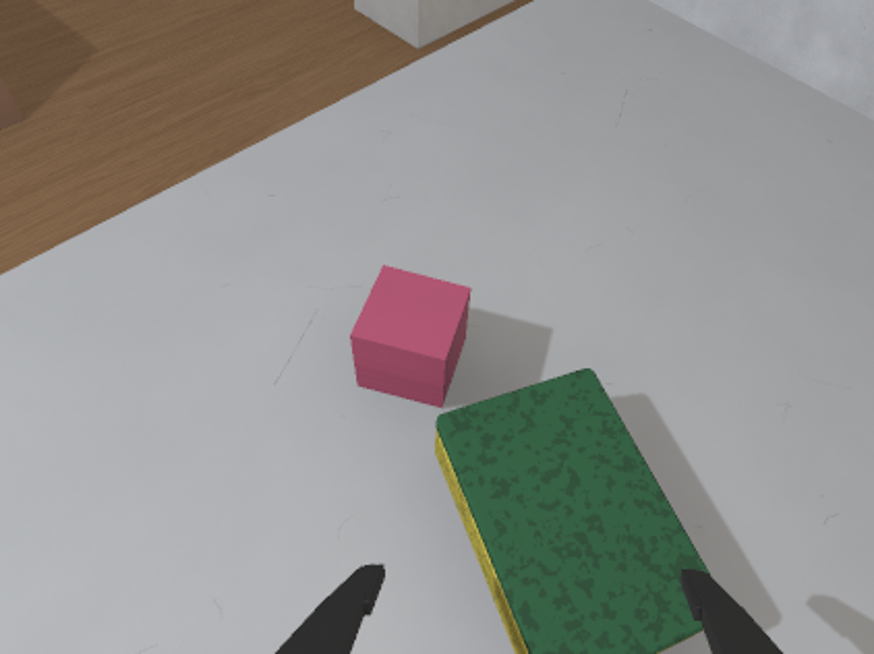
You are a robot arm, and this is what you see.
my fingertips and the cube near (411, 336): how far apart?
Answer: 98 mm
What's the along-axis gap between the gripper tips and the sponge near (568, 532)?
Answer: 33 mm
Please say whether the sponge near (568, 532) lies to the right of the robot's hand.
Answer: yes
Are the jaws nearer point (833, 189) or point (110, 501)?
Answer: point (110, 501)
